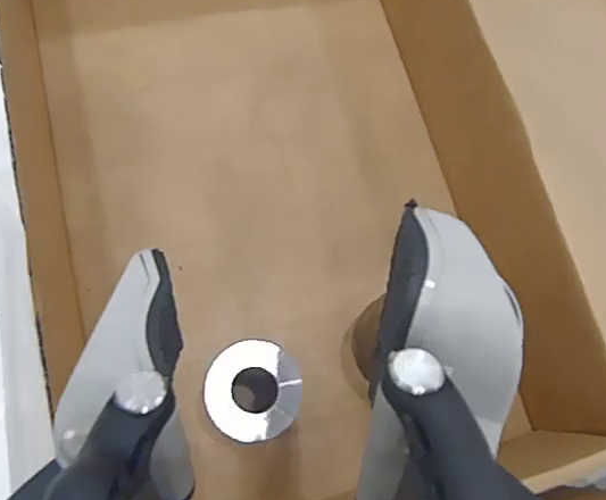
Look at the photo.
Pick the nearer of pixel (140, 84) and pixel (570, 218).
pixel (570, 218)

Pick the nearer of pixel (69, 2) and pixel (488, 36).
pixel (488, 36)

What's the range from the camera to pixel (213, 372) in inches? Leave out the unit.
9.9

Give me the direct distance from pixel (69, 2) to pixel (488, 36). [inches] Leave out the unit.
8.9

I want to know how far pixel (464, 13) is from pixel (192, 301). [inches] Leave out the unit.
7.6

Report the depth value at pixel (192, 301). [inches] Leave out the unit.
10.4

